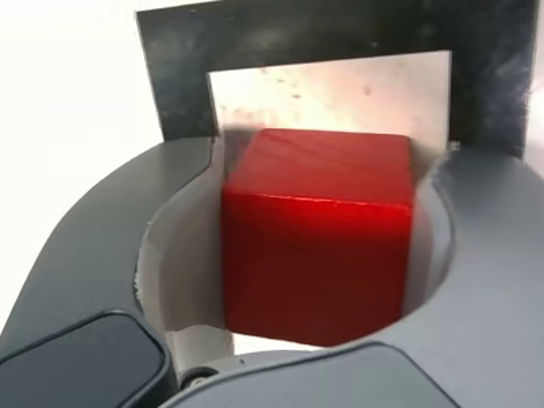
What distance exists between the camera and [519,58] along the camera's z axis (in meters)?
0.128

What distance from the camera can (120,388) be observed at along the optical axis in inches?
2.51

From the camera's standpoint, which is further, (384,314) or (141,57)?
(141,57)

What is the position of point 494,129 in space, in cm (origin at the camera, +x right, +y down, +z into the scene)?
(5.5, -1.9, 13.7)

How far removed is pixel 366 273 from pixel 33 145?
0.116 m

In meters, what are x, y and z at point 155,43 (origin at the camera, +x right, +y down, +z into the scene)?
(-0.032, -0.044, 0.142)

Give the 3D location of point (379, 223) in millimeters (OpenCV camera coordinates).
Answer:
(22, 4, 111)

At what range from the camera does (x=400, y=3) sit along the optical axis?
4.97 inches

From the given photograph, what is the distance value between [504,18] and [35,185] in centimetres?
14.7

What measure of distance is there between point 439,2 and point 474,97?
25 mm

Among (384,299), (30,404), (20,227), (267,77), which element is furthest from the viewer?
(20,227)

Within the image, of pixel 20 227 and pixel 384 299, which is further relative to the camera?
pixel 20 227

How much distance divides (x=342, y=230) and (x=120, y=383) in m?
0.061

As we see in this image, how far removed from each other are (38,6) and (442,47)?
4.29 inches

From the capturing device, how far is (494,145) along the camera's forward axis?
0.139 metres

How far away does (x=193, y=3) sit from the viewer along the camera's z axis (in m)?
0.134

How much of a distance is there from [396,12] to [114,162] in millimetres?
93

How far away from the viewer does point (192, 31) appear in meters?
0.138

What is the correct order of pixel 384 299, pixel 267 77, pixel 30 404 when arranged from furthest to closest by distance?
pixel 267 77 → pixel 384 299 → pixel 30 404

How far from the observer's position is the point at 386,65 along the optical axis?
13.4 centimetres

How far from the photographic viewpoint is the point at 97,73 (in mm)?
149

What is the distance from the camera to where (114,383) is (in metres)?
0.064

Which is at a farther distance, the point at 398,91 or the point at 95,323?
the point at 398,91
